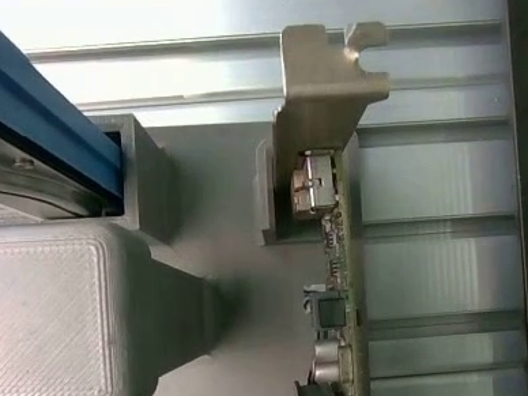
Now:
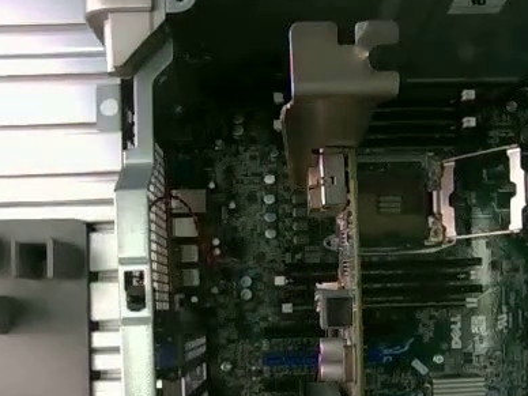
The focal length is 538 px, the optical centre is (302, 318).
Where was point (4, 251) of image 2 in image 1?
[193, 192]
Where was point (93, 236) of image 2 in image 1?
[367, 155]
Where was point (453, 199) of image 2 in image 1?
out of view
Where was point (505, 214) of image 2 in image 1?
out of view
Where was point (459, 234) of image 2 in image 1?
out of view
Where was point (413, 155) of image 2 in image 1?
out of view
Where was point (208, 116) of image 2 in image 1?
out of view
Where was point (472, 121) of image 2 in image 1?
out of view
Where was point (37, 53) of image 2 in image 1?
out of view
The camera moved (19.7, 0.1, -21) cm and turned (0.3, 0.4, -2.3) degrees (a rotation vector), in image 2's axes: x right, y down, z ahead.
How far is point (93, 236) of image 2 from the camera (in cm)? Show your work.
Match in image 1: (367, 155)
Lens distortion: small
With the camera's turn undone = (367, 155) rotated by (-0.3, -0.4, 2.3) degrees = (370, 161)
Shift in x = 370 - 93 = 277 px
Pixels from centre = 370 - 302 = 68 px
Depth = (focal length × move right - pixels from centre × move ahead) / shift = (538 × 19.7 - 68 × (-21)) / 277 = (10598.6 - (-1428)) / 277 = 12026.6 / 277 = 43.4 cm
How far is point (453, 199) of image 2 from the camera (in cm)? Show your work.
Match in image 1: out of view, so can't triangulate
Estimated depth ≈ 41.2 cm
